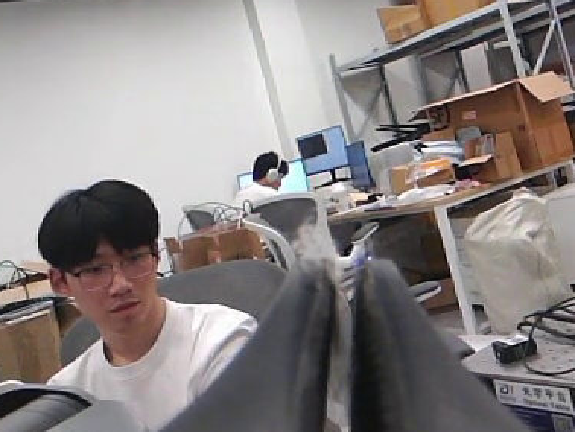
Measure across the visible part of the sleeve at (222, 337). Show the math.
True size ≈ 12.1 cm
Endpoints: (191, 377), (241, 313)
Apparent size = √((241 - 191)² + (377 - 313)²) = 81 px
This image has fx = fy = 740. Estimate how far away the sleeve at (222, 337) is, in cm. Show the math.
Depth = focal length × true size / apparent size = 740 × 12.1 / 81 = 110.5 cm
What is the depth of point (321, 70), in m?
5.549
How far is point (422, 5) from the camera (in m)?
5.055
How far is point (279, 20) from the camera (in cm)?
543.9
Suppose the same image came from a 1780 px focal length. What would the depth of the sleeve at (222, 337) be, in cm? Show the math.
Depth = focal length × true size / apparent size = 1780 × 12.1 / 81 = 265.9 cm
